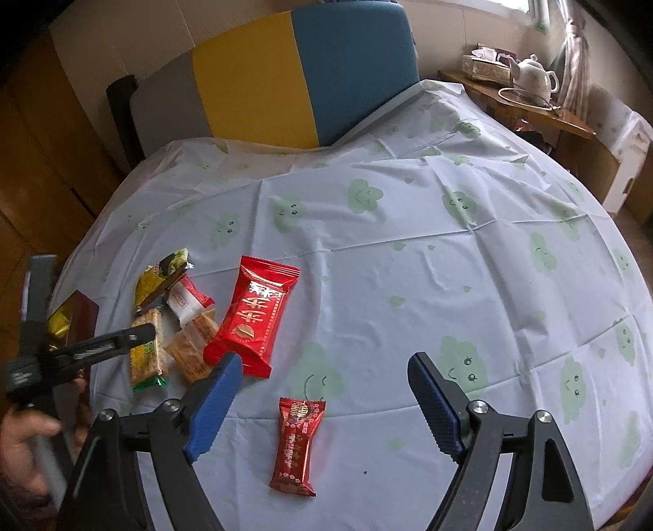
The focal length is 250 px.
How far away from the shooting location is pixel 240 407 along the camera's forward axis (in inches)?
7.62

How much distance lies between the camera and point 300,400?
190 millimetres

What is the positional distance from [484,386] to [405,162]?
1.041 ft

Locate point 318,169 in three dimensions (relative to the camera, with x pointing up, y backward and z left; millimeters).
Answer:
(178, -358, 9)

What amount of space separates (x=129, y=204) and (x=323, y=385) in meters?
0.661

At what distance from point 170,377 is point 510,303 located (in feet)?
1.160

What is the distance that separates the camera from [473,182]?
28.5cm

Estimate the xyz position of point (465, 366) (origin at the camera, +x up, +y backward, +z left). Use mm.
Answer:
(-68, -178, -118)

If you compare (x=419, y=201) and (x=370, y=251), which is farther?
(x=419, y=201)

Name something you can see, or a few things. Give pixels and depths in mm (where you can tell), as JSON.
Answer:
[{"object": "cracker pack", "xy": [149, 355], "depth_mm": 214}, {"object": "small dark red candy pack", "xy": [298, 445], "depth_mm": 155}, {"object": "large red packet", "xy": [255, 315], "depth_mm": 219}, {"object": "teapot", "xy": [535, 77]}]

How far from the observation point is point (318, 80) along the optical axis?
60.1 centimetres

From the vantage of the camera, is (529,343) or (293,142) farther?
(293,142)

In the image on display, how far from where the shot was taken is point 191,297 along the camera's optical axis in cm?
25.2

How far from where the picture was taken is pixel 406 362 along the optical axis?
192 mm

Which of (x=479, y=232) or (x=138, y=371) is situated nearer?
(x=138, y=371)

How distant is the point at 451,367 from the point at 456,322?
4.1cm

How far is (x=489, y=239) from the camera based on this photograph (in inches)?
9.26

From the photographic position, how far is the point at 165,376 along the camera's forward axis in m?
0.213
